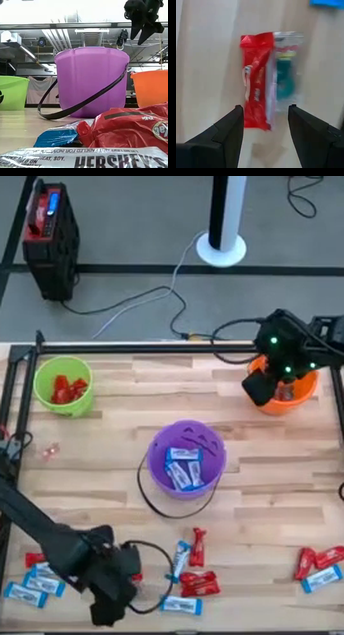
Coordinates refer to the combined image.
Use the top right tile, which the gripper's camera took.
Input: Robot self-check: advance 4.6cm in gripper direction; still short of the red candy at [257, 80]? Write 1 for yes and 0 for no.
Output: 0
